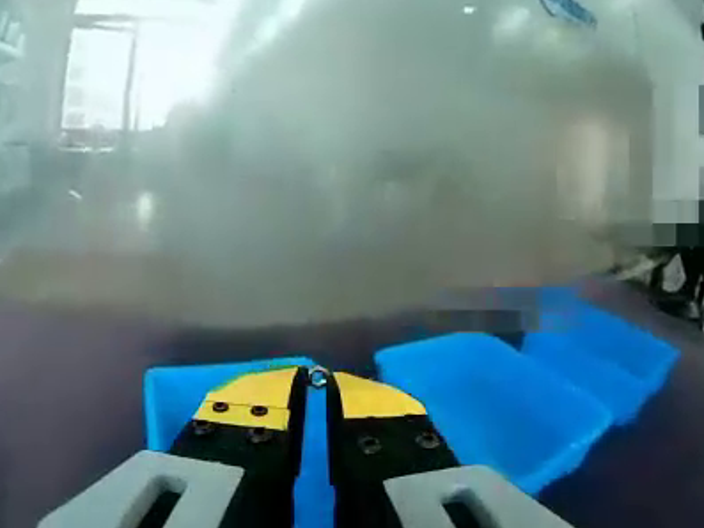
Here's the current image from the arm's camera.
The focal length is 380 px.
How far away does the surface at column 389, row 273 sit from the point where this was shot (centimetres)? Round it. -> 48cm.
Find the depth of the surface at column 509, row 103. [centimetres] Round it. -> 49cm.
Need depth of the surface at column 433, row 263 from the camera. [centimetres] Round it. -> 51cm.
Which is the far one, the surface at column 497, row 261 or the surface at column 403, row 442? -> The surface at column 497, row 261.
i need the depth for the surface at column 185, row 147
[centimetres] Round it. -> 33cm.
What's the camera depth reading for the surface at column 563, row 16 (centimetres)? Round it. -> 49cm.
